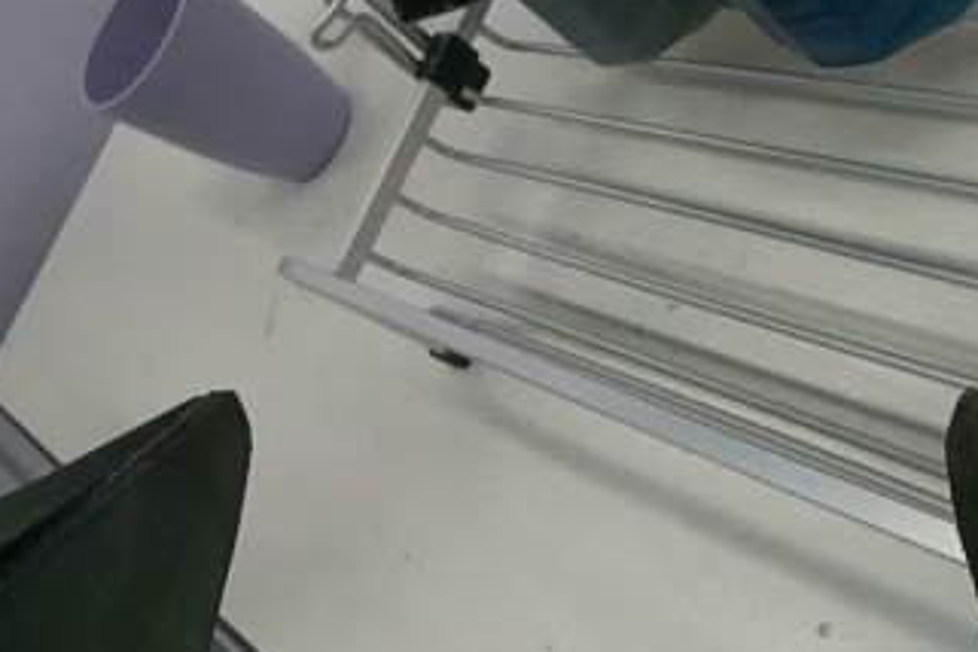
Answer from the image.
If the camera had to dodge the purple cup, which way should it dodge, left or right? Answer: right
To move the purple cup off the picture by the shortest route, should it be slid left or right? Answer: left
